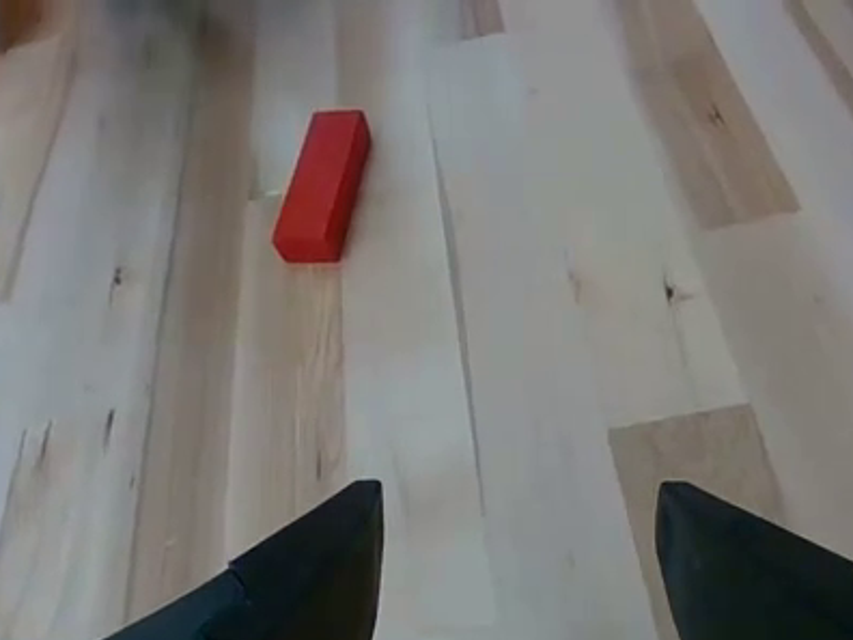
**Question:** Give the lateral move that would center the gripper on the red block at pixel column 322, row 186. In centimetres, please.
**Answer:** 6.8 to the left

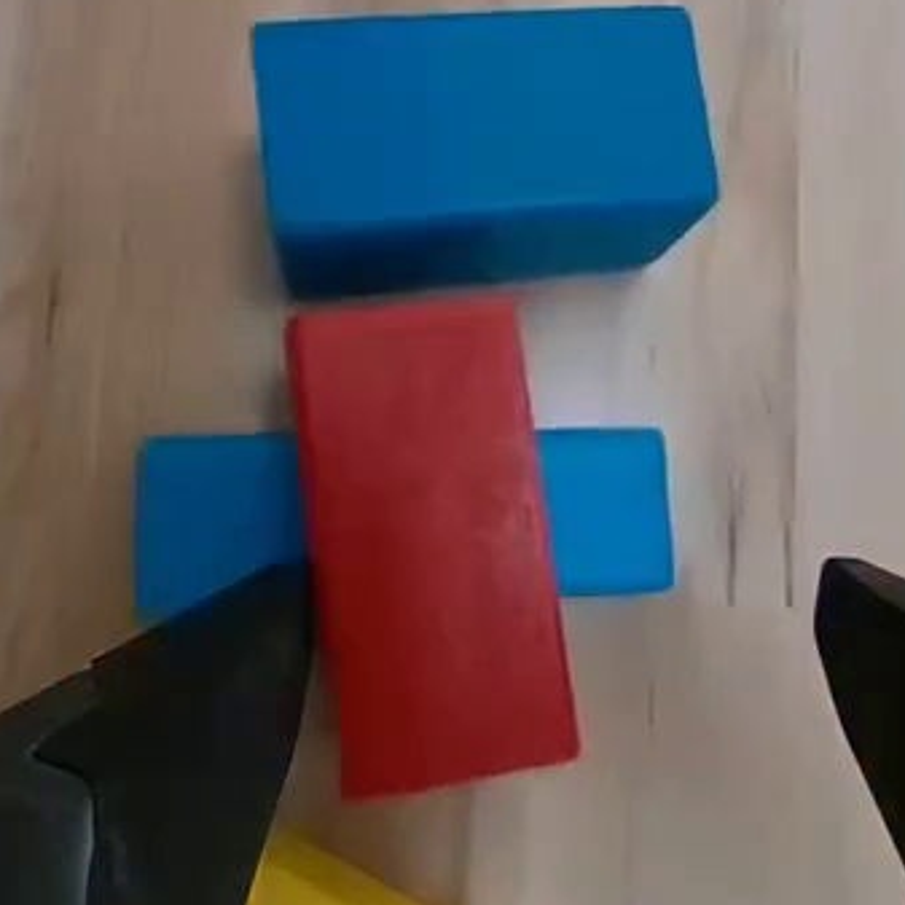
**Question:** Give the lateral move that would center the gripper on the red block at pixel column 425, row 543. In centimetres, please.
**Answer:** 1.7 to the left

